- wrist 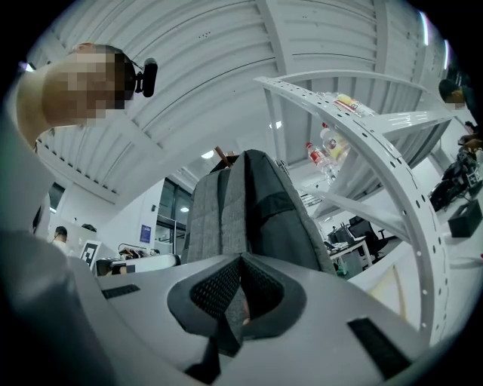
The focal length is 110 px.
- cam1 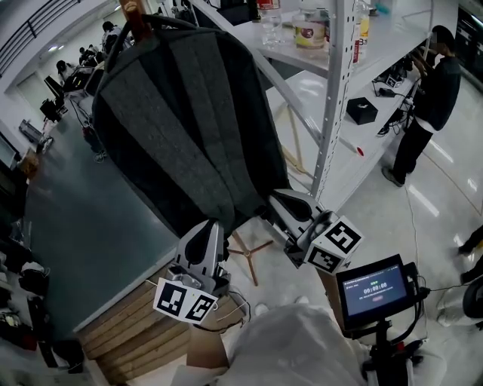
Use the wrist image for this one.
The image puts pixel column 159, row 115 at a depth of 100.9 centimeters.
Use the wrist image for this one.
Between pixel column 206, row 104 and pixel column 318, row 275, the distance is 155.4 centimeters.
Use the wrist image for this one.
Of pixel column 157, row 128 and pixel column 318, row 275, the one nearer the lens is pixel column 318, row 275.
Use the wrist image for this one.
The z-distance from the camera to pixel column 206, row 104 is 107.0 centimeters.
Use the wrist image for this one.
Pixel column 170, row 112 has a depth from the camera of 102.0 centimeters.
